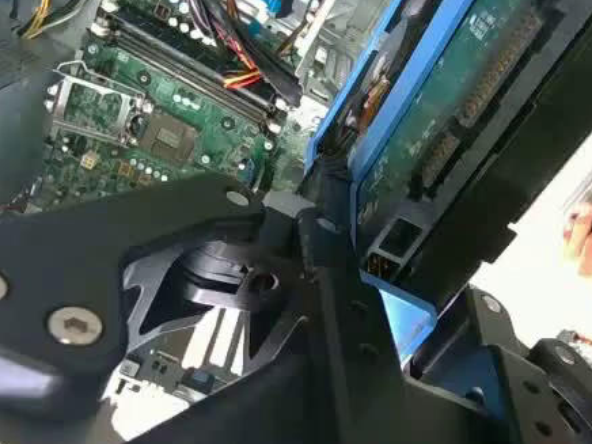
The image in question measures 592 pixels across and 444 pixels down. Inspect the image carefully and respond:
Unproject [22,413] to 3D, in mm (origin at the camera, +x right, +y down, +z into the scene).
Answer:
(-32, 22, 64)

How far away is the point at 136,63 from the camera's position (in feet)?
1.465

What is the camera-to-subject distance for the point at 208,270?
0.111 m

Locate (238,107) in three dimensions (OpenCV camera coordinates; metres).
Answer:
(-0.046, -0.092, 0.448)

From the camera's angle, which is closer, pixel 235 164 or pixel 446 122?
pixel 446 122

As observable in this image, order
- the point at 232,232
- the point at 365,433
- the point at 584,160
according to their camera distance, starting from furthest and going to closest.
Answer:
the point at 584,160
the point at 232,232
the point at 365,433

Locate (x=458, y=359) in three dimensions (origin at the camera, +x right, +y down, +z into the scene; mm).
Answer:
(34, 29, 111)

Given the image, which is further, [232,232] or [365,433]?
[232,232]

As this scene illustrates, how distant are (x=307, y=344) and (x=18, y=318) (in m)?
0.041

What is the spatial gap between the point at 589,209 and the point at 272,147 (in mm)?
290

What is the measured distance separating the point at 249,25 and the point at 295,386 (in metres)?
0.344

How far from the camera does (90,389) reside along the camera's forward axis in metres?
0.064

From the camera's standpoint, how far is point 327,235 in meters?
0.118

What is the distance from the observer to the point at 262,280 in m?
0.110

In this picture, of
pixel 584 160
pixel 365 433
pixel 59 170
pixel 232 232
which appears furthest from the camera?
pixel 59 170

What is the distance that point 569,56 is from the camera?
94 millimetres

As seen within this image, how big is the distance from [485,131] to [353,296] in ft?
0.142

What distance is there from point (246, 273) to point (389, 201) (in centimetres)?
3.6

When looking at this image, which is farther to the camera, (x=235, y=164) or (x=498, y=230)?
(x=235, y=164)

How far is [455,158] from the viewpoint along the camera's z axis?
0.356 feet

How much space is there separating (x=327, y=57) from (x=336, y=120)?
0.253 meters

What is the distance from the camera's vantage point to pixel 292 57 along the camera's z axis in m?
0.381

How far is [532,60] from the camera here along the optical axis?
0.096 m
